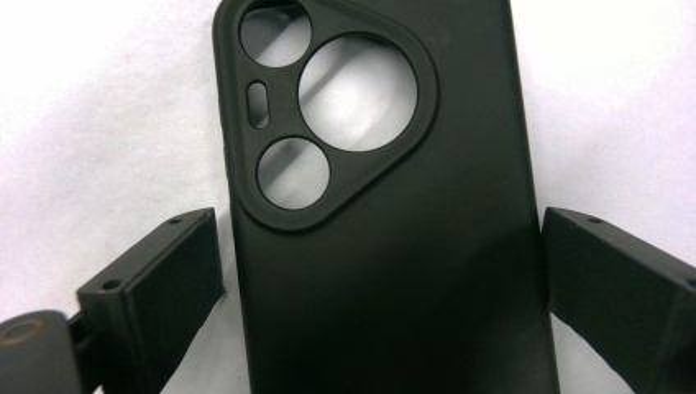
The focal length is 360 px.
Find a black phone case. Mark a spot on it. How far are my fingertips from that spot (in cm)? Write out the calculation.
Where the fingertips would meet: pixel (378, 221), depth ≈ 11.4 cm
Black phone case: pixel (393, 286), depth ≈ 8.2 cm
Forward = object depth − fingertip depth = 8.2 − 11.4 = -3.2 cm
Right of the fingertips ≈ 0.1 cm
Down from the fingertips ≈ 1.3 cm
Straight-line distance = √(forward² + right² + down²) = √((-3.2)² + 0.1² + 1.3²) = 3.5 cm
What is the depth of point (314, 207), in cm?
8.0
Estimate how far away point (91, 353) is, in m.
0.054
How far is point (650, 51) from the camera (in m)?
0.097
